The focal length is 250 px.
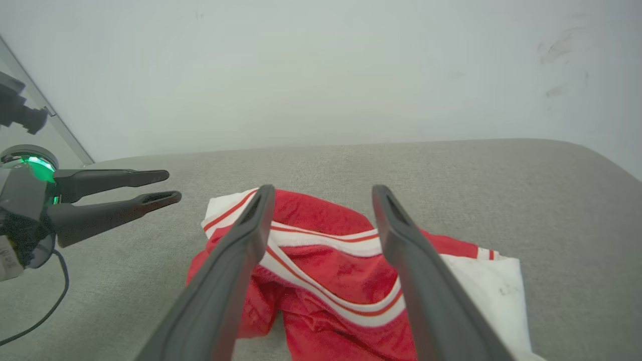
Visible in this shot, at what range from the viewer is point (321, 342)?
170 mm

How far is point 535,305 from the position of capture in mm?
191

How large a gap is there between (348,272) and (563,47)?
614 millimetres

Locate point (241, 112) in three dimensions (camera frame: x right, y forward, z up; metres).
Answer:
(-0.209, 0.645, 0.175)

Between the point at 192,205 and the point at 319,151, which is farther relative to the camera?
the point at 319,151

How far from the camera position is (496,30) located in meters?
0.449

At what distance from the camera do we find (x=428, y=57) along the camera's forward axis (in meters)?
0.497

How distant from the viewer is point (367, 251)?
0.205 m

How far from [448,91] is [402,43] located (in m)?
0.146

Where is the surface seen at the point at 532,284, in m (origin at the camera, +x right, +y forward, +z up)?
(0.185, 0.204, -0.093)

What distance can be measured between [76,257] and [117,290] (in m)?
0.109

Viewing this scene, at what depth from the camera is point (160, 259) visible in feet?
0.914

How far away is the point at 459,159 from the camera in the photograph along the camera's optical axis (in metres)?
0.367

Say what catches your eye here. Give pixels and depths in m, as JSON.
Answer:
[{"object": "pale wall", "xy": [321, 75], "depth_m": 0.555}, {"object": "garment", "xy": [340, 271], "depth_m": 0.167}]

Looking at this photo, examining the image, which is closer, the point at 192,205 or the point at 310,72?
the point at 192,205

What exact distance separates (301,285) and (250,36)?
0.550 meters

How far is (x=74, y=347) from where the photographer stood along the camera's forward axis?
21.5 centimetres

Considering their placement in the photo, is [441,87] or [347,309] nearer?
[347,309]
